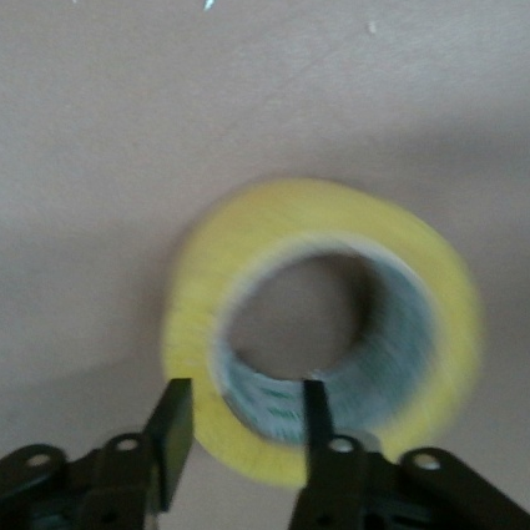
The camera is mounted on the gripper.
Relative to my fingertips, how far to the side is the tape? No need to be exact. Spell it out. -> Right: six centimetres.
